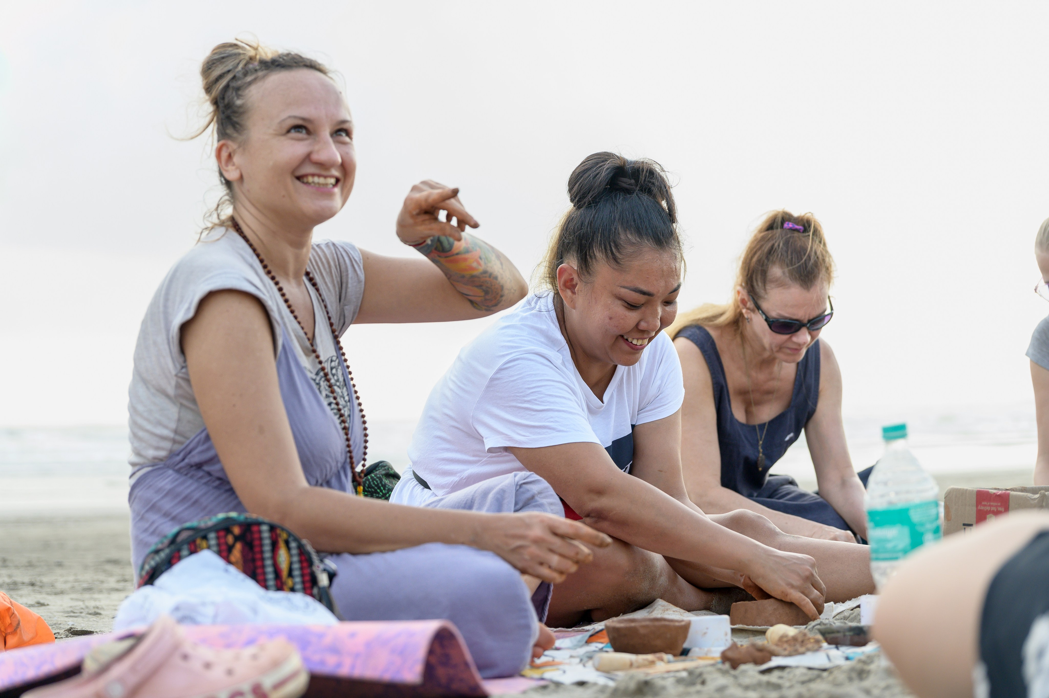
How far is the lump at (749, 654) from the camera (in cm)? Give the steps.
Edge pixels: (721, 661), (772, 652)
True span ≈ 6.1 cm
Span in pixels = √((772 − 721)² + (661 − 652)²) = 52 px
Focal length ≈ 2040 px
Depth = focal length × true span / span in pixels = 2040 × 6.1 / 52 = 239.3 cm
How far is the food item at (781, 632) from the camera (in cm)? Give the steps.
Edge pixels: (766, 641), (793, 627)
True span ≈ 4.0 cm
Span in pixels = √((793 − 766)² + (641 − 627)²) = 30 px
Depth = focal length × true span / span in pixels = 2040 × 4.0 / 30 = 272.0 cm
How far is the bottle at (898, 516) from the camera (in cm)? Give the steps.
Edge pixels: (882, 426), (896, 567)
True span ≈ 16.3 cm
Span in pixels = √((896 − 882)² + (567 − 426)²) = 142 px
Depth = focal length × true span / span in pixels = 2040 × 16.3 / 142 = 234.2 cm
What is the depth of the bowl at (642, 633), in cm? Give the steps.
Edge pixels: (607, 634), (687, 636)
True span ≈ 10.3 cm
Span in pixels = √((687 − 607)² + (636 − 634)²) = 80 px
Depth = focal length × true span / span in pixels = 2040 × 10.3 / 80 = 262.6 cm
